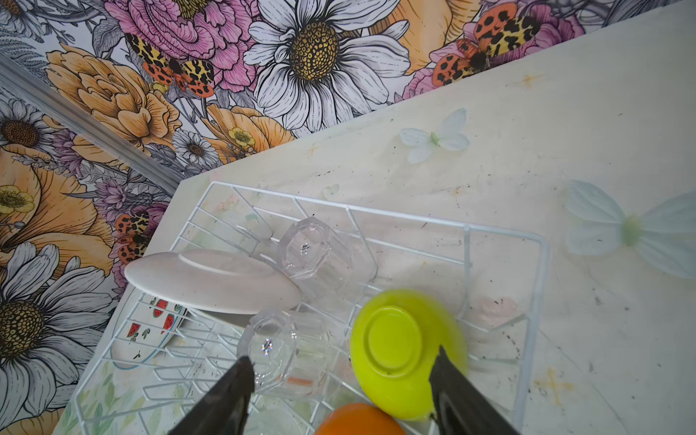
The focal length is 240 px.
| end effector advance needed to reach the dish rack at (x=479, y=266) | 0.164 m |
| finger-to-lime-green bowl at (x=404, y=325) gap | 0.124 m |
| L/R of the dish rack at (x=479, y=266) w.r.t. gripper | Right |
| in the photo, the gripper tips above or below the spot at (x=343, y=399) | Above |
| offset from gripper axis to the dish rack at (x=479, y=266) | Right: 0.159 m; down: 0.070 m |
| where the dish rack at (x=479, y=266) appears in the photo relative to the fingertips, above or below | Above |
